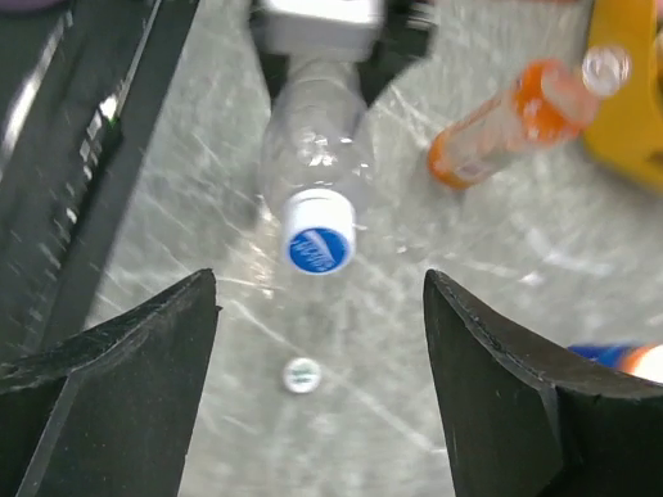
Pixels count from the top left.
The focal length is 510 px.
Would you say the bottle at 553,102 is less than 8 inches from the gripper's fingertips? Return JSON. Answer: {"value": false}
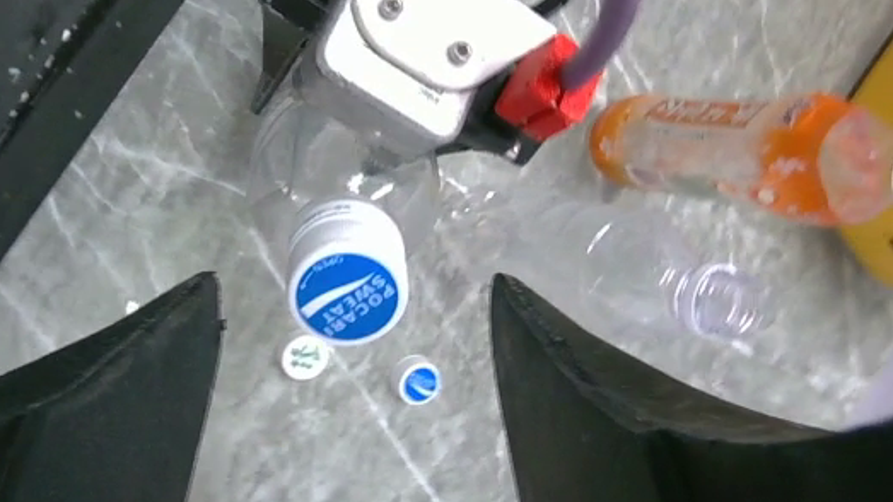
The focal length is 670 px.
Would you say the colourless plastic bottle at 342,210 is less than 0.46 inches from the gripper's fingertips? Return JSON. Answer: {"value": false}
